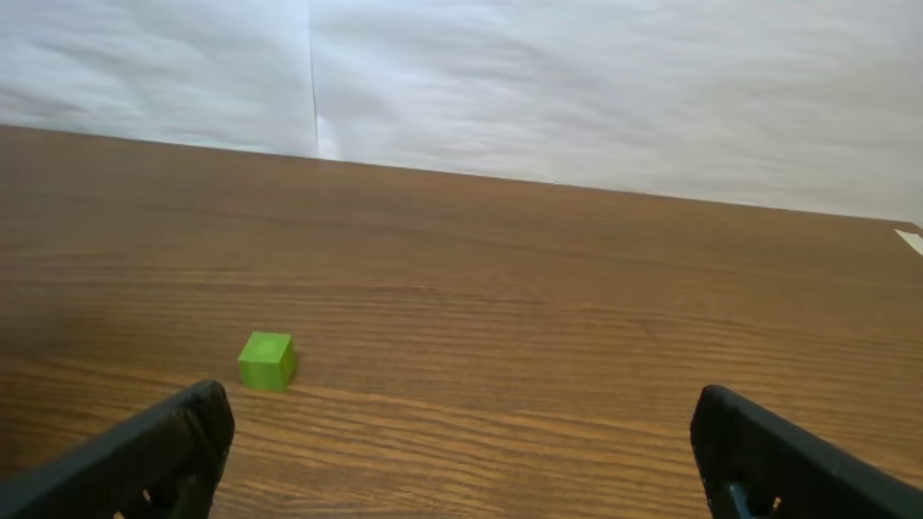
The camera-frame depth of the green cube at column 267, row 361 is 299 mm.
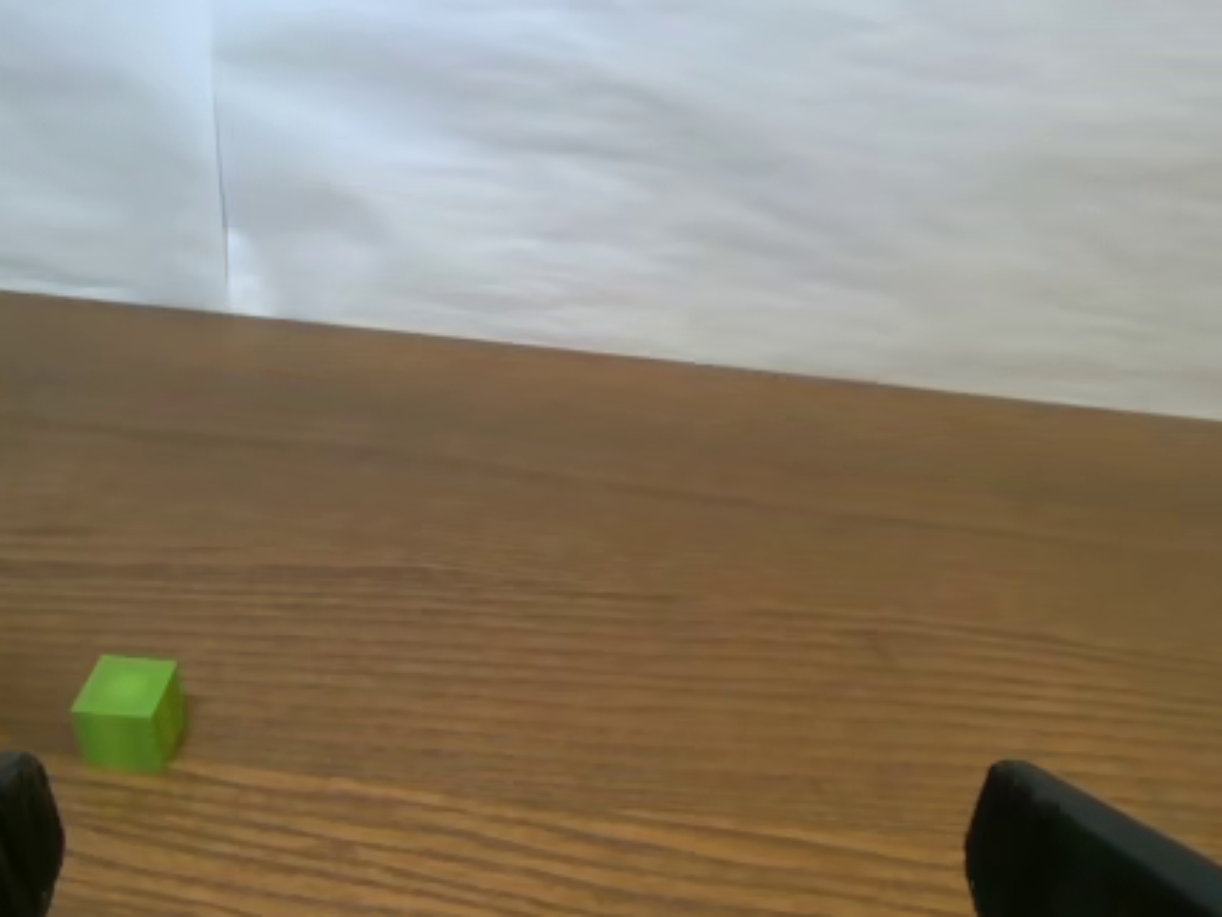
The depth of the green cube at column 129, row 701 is 303 mm.
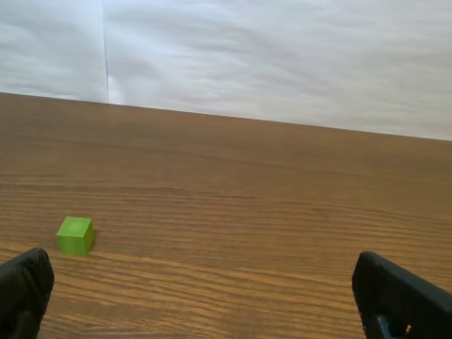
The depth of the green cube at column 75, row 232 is 303 mm.
